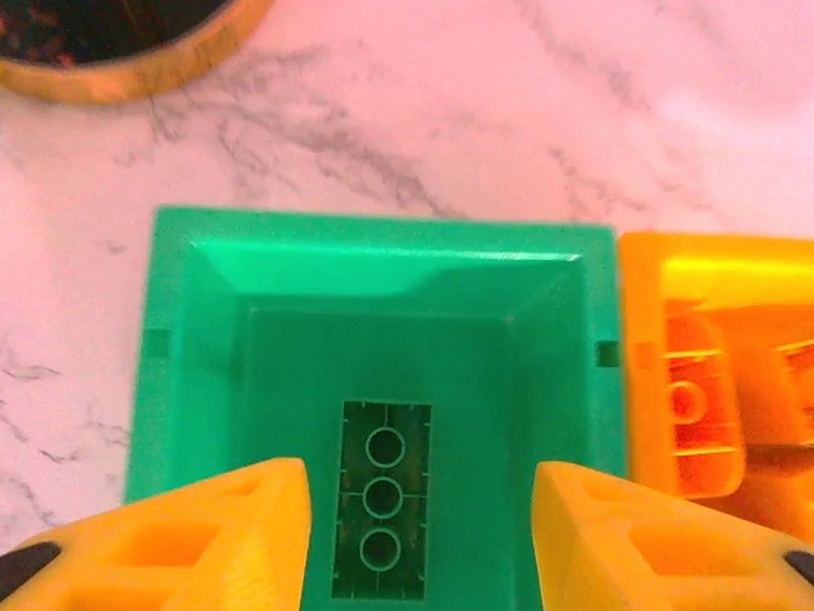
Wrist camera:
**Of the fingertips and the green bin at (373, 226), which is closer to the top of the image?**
the green bin at (373, 226)

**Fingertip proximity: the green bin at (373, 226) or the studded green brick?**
green bin

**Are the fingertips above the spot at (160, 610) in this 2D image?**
yes

